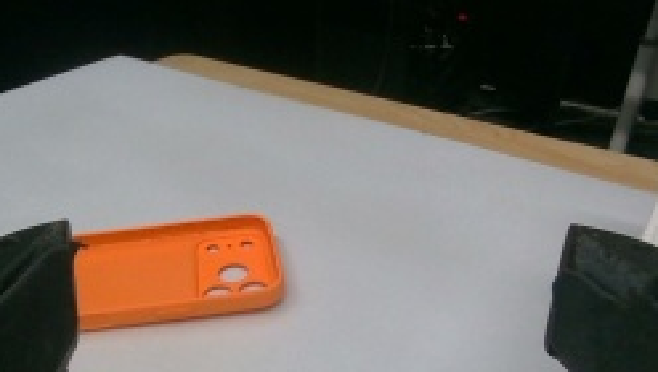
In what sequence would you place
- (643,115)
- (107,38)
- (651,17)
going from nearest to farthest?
(107,38), (651,17), (643,115)

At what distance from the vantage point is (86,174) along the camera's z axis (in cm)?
41.4

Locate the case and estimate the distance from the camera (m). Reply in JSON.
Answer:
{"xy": [176, 267], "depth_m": 0.316}

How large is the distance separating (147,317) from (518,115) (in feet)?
6.087

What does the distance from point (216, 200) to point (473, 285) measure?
17.3cm

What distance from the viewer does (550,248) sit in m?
0.345

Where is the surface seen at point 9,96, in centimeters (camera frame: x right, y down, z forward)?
(-32.7, -9.2, 55.7)

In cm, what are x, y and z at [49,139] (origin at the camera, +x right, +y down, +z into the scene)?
(-23.8, -4.0, 46.6)

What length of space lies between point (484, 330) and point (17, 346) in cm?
24.6

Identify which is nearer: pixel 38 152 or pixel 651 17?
pixel 38 152

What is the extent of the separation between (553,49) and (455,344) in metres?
1.626

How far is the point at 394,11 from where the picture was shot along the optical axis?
1.573m

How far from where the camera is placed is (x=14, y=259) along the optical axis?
75 millimetres

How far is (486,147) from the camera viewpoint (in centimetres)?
50.3

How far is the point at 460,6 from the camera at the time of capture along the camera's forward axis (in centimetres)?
204.3

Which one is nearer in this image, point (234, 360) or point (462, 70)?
point (234, 360)

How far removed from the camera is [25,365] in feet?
0.234

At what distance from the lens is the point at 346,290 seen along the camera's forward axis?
1.000ft
